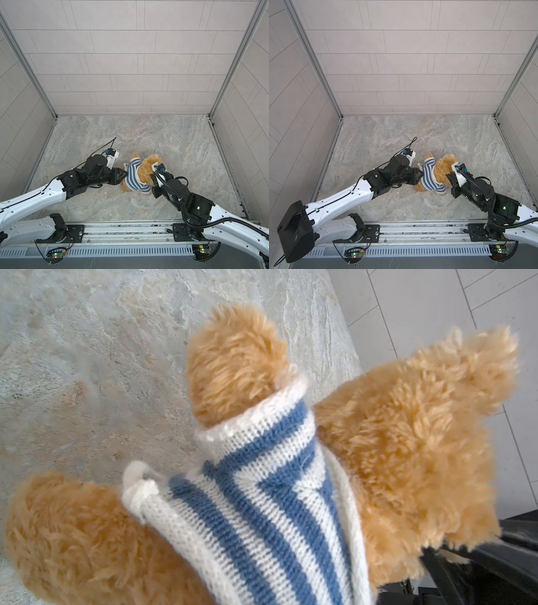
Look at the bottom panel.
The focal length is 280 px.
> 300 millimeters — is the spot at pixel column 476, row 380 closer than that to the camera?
Yes
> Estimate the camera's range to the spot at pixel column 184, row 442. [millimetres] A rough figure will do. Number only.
284
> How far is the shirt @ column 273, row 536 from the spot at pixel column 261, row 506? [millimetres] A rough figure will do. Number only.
10
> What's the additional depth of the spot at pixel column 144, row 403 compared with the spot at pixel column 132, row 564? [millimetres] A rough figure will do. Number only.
170
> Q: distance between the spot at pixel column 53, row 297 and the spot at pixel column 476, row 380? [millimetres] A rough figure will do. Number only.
312
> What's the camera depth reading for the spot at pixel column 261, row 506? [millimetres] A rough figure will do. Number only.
97
